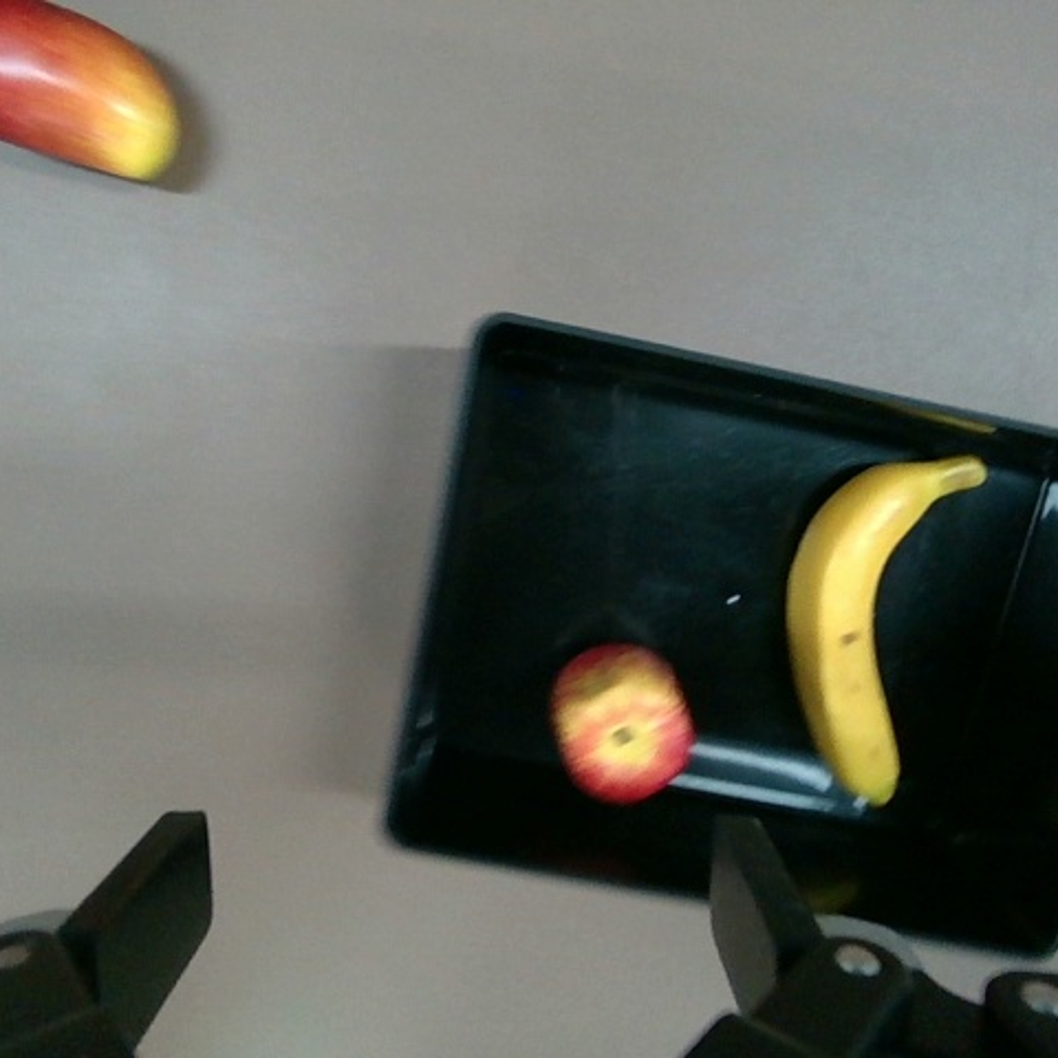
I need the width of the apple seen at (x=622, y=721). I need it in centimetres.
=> Roughly 6.6 centimetres
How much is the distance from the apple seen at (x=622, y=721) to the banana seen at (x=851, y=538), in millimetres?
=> Roughly 145 millimetres
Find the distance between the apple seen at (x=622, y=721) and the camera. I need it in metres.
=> Roughly 0.413 metres
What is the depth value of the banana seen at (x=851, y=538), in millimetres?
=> Roughly 422 millimetres
